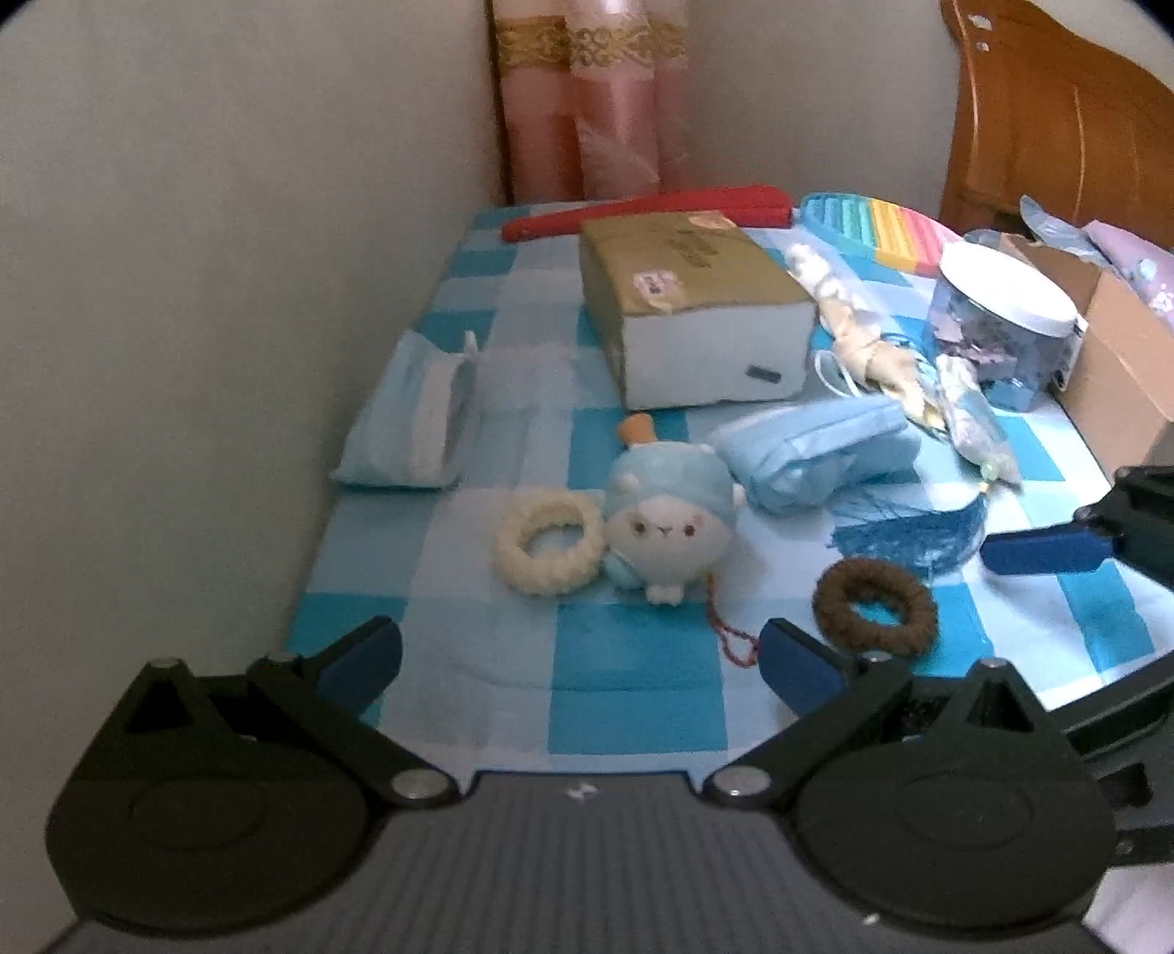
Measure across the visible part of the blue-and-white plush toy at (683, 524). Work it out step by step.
Physical span: about 4.3 cm
Edge pixels: (604, 515), (735, 530)
Span in pixels = sqrt((735 - 604)^2 + (530 - 515)^2) = 132 px
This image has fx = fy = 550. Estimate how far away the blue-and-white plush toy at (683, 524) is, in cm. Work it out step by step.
Depth = focal length * physical span / span in pixels = 550 * 4.3 / 132 = 17.9 cm
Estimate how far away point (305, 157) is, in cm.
18.3
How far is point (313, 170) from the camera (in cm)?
19.1
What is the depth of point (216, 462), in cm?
15.0
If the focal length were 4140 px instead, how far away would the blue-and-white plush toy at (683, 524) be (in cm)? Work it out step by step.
Depth = focal length * physical span / span in pixels = 4140 * 4.3 / 132 = 134.9 cm
